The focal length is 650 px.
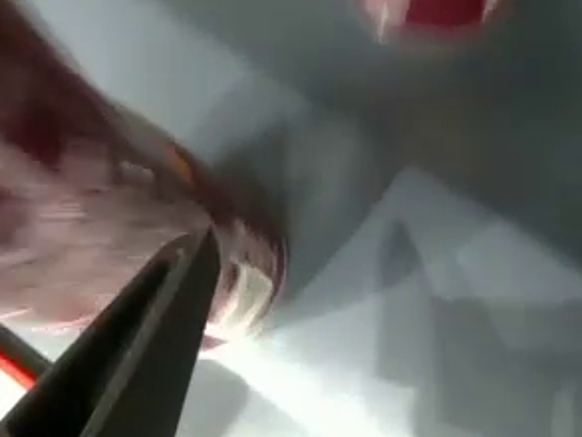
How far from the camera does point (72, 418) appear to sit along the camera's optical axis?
0.289ft

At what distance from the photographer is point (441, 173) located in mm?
271

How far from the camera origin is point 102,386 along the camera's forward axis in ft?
0.30

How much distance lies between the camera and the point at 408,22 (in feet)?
0.92

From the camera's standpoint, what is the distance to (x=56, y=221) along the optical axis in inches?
5.44

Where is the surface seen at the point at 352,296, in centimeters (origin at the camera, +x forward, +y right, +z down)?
(26.3, 2.5, 3.2)

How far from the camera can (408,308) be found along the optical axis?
257mm

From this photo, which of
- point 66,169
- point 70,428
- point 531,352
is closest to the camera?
point 70,428

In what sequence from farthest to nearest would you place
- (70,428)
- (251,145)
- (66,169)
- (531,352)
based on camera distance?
(251,145)
(531,352)
(66,169)
(70,428)

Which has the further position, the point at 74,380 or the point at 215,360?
the point at 215,360

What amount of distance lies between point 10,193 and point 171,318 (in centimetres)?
4.2

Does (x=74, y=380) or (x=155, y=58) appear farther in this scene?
(x=155, y=58)

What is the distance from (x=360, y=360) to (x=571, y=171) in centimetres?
11.9

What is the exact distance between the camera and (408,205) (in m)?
0.27

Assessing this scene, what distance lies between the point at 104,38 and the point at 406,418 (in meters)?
0.22

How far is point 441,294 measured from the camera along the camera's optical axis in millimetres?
256

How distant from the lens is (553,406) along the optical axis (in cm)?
23.5

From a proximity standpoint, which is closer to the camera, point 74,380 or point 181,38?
point 74,380

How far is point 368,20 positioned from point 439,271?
12.1cm

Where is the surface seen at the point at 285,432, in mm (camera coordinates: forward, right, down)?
(253, -2, 84)

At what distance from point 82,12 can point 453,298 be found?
0.22 metres

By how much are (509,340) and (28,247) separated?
0.18 meters

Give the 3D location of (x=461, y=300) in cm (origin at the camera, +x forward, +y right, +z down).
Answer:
(25.4, 6.9, 3.3)
